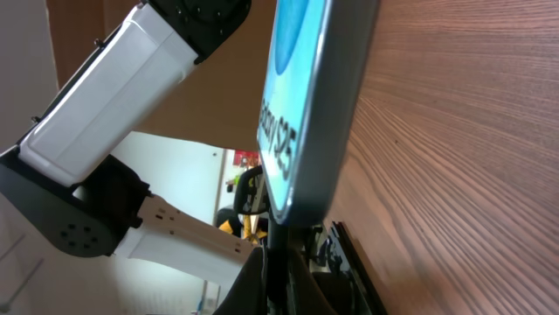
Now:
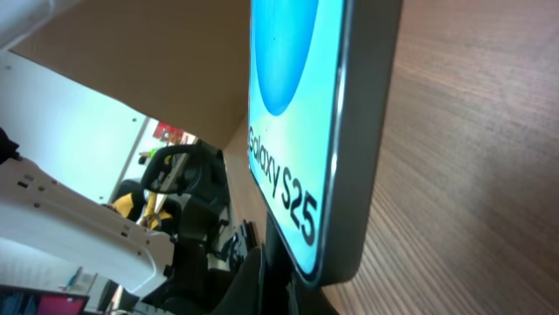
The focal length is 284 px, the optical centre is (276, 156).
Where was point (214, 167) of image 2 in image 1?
hidden
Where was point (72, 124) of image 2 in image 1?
[168, 172]
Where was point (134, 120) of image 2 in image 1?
[214, 154]
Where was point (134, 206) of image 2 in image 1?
[234, 231]
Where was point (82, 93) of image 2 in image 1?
[169, 143]
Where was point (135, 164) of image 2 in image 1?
[225, 193]
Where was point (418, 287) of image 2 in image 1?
[539, 255]
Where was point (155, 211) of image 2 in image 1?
[252, 231]
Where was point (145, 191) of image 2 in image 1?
[239, 215]
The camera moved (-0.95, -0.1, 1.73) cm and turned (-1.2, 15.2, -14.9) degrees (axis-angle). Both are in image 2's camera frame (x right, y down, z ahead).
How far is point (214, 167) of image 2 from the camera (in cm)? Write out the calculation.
Match in image 1: hidden, so can't triangulate
Depth by eye ≈ 193.7 cm
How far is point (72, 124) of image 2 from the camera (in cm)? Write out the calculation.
Match in image 1: (168, 172)
Lens distortion: small
With the camera's turn undone = (168, 172) rotated by (1.2, -15.2, 14.9) degrees = (71, 125)
Parallax in x = 71 − 72 = -1 px, too small to triangulate
Depth by eye ≈ 207.3 cm
